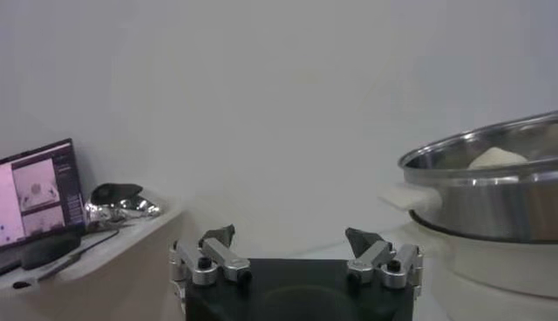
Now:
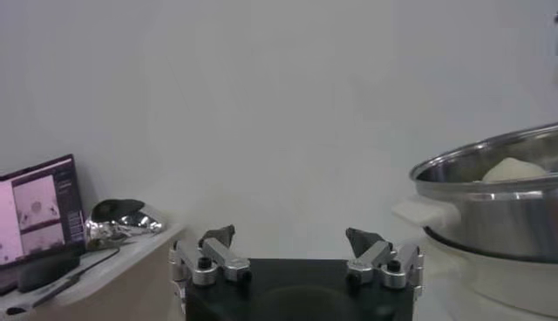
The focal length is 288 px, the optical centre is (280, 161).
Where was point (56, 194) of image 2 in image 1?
[55, 178]
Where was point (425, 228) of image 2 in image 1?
[410, 212]
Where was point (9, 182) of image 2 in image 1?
[8, 165]
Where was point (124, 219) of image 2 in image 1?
[122, 202]
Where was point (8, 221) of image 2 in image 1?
[8, 203]
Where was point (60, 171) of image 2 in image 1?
[59, 155]
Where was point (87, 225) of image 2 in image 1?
[87, 208]
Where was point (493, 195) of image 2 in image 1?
[474, 181]
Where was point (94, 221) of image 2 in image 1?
[93, 205]
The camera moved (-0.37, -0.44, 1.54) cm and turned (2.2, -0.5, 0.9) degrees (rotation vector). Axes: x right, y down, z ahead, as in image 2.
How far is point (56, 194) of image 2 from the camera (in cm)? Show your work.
In image 1: (55, 178)
Lens distortion: small
Without the rotation = (55, 178) rotated by (-2.2, 0.5, -0.9) degrees = (59, 192)
Disparity in x = 59 - 56 = 3 px, too small to triangulate
Estimated depth ~ 72.2 cm
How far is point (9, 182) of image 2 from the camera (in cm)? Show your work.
In image 1: (8, 165)
Lens distortion: small
Without the rotation = (8, 165) rotated by (-2.2, 0.5, -0.9) degrees = (12, 180)
Disparity in x = 12 - 9 = 3 px, too small to triangulate
Estimated depth ~ 73.8 cm
